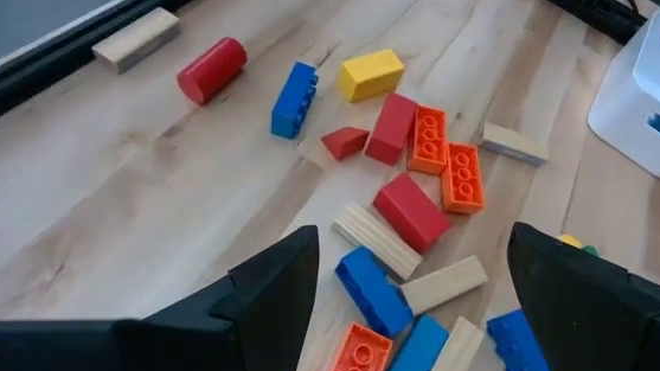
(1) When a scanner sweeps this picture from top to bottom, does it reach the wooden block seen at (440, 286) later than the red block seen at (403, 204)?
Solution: yes
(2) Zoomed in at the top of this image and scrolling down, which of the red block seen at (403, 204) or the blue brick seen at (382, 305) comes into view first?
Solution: the red block
